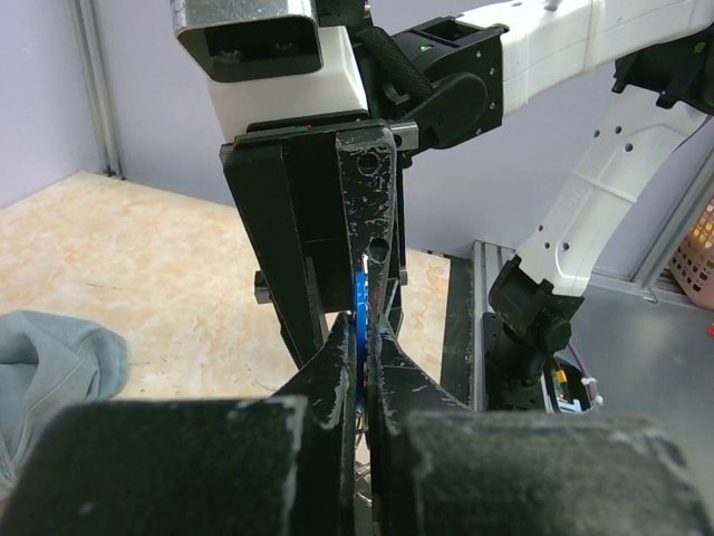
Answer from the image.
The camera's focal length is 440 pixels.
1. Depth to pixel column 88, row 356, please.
It's roughly 44.6 cm from the lens.
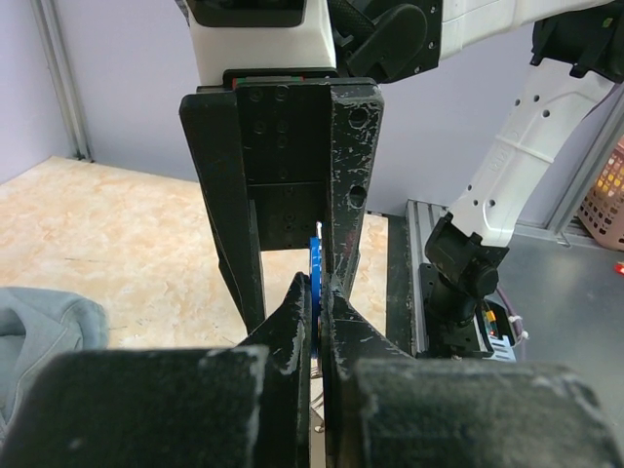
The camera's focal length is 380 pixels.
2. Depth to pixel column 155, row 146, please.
It's roughly 82.1 cm from the lens.
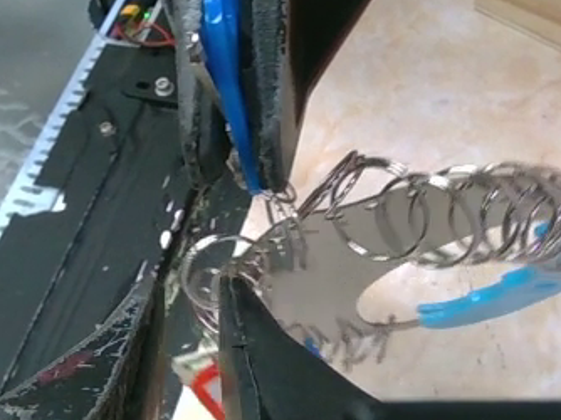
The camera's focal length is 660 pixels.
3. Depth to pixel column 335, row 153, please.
It's roughly 43.2 cm from the lens.
